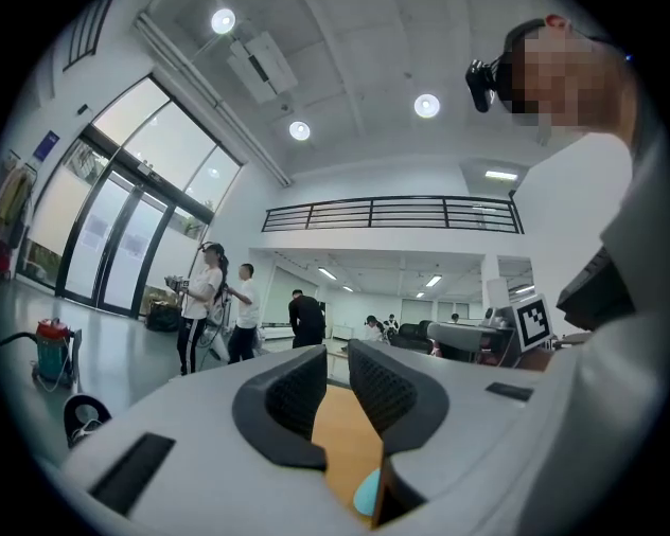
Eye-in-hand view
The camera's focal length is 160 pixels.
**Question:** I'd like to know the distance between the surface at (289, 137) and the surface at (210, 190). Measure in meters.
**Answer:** 2.70m.

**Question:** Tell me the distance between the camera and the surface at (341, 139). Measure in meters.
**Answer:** 3.77m.

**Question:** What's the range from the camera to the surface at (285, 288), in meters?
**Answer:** 5.37m.

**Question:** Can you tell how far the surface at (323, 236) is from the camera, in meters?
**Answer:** 3.09m.

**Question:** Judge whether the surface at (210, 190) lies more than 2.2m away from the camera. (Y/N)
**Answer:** Y.

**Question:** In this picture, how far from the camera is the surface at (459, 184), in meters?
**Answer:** 2.62m.

